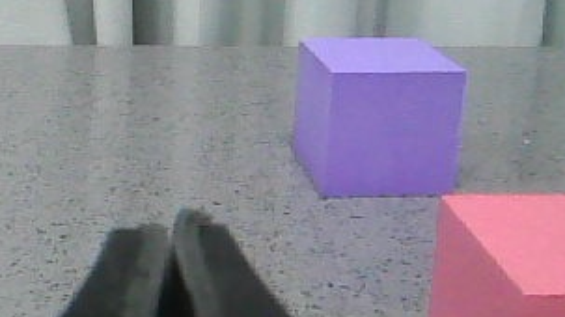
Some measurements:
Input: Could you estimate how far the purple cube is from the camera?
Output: 41.0 centimetres
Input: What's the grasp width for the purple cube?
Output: 8.0 centimetres
